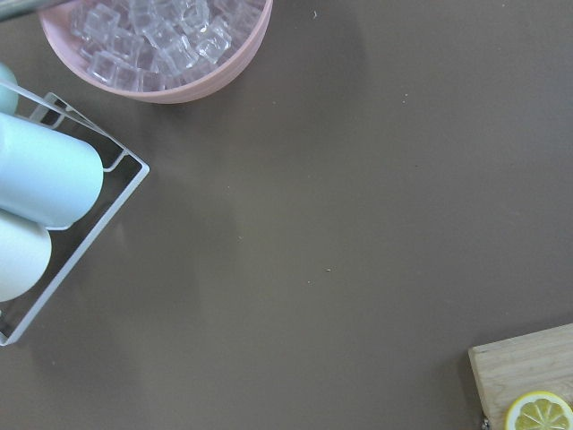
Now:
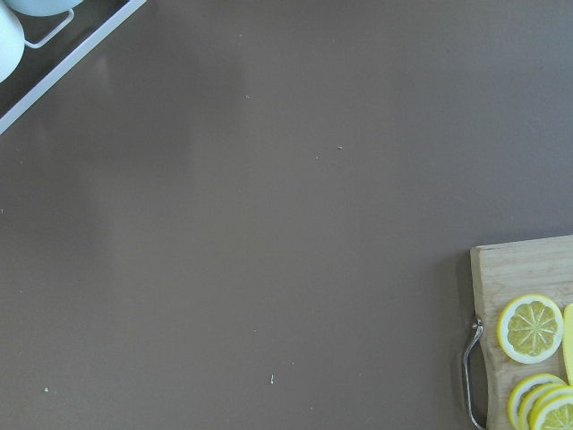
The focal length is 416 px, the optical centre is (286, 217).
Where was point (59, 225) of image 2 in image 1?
[100, 370]
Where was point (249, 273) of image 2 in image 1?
[262, 395]
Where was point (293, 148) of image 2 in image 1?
[286, 276]
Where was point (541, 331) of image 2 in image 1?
[551, 428]
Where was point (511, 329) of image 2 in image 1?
[519, 428]
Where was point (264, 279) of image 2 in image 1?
[277, 400]
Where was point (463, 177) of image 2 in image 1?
[450, 281]
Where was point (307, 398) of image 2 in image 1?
out of view
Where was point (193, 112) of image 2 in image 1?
[197, 258]
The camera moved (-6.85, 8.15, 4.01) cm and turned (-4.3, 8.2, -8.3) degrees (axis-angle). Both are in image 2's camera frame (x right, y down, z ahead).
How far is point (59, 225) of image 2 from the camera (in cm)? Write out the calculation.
Same point in image 1: (100, 370)
Lens distortion: small
Corrected for the turn = (100, 370) rotated by (4.3, -8.2, 8.3) degrees = (9, 312)
Shift in y = 312 - 225 = 87 px
Pixels from centre = 312 - 217 = 95 px
Depth = (focal length · move down - pixels from centre · move ahead) / shift = (416 · 8.15 - 95 · 4.01) / 87 = (3390.4 - 380.95) / 87 = 3009.45 / 87 = 34.6 cm
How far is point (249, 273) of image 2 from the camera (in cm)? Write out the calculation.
Same point in image 1: (262, 395)
Lens distortion: small
Corrected for the turn = (262, 395) rotated by (4.3, -8.2, 8.3) degrees = (180, 353)
Shift in y = 353 - 273 = 80 px
Pixels from centre = 353 - 217 = 136 px
Depth = (focal length · move down - pixels from centre · move ahead) / shift = (416 · 8.15 - 136 · 4.01) / 80 = (3390.4 - 545.36) / 80 = 2845.04 / 80 = 35.6 cm
